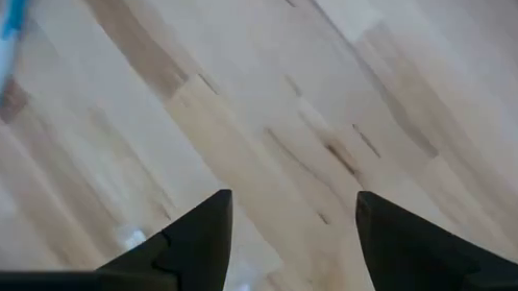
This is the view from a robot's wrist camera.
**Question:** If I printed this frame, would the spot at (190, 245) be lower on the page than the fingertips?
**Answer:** yes

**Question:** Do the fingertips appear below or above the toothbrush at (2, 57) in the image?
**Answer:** below

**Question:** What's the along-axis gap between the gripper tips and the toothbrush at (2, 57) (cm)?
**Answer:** 19.0

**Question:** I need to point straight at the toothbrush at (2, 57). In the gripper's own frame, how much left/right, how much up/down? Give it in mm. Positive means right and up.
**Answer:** [-228, 26]

